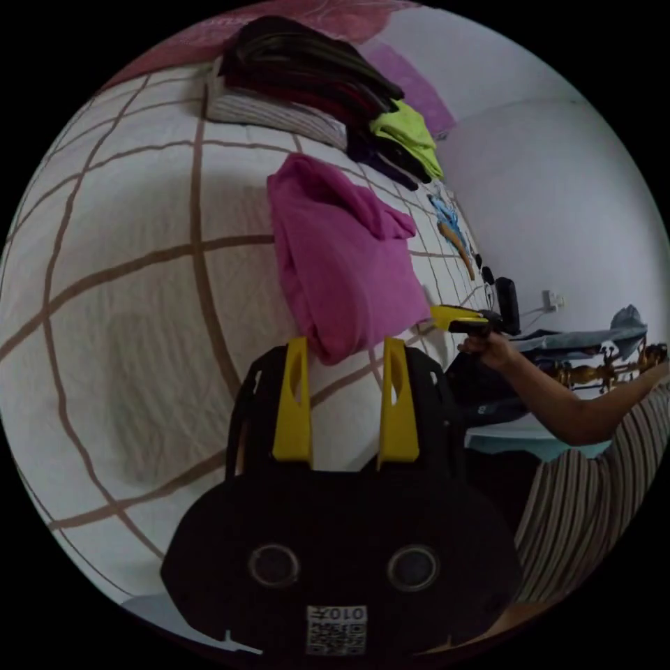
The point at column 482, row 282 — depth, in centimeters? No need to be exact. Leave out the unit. 122
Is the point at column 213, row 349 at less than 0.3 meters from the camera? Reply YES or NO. YES.
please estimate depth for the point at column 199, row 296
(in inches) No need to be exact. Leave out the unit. 6
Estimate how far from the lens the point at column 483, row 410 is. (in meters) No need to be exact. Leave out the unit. 0.90
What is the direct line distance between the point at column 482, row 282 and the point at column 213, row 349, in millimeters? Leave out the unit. 1693
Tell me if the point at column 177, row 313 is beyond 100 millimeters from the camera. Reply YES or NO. YES.
